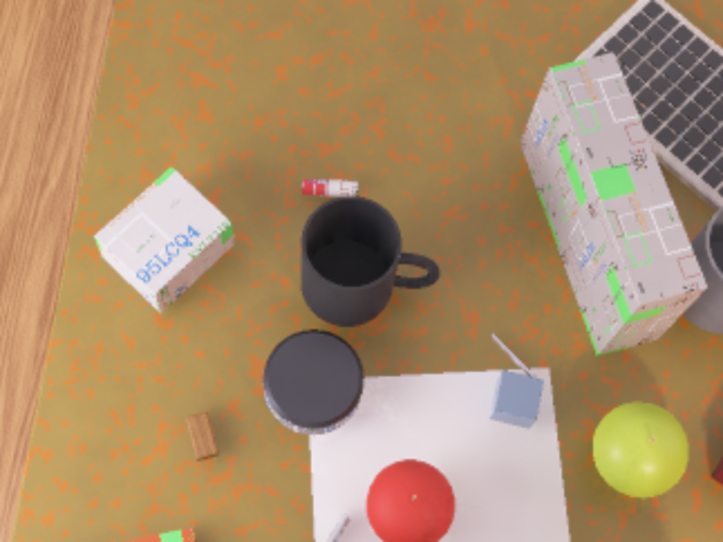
In this image, the depth of the box at 166,238 is roughly 112 centimetres.
The photo places the spot at pixel 560,54 at a depth of 126 centimetres.
From the spot at pixel 408,350 to the box at 166,238 it is 23 centimetres.
Out of the spot at pixel 408,350 and the spot at pixel 63,207, closest to the camera is the spot at pixel 408,350.
The spot at pixel 484,316 sits 117 centimetres from the camera.
The distance between the camera and the spot at pixel 690,50 comes out to 125 centimetres.
The camera is separated from the spot at pixel 587,70 by 108 centimetres.
Looking through the camera, the spot at pixel 571,200 is about 112 centimetres away.
